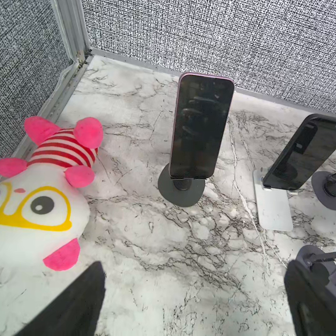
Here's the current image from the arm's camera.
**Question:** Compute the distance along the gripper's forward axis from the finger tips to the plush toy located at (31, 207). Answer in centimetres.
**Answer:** approx. 12.5 centimetres

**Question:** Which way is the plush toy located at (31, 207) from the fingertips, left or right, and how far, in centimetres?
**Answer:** 18.1 centimetres to the left

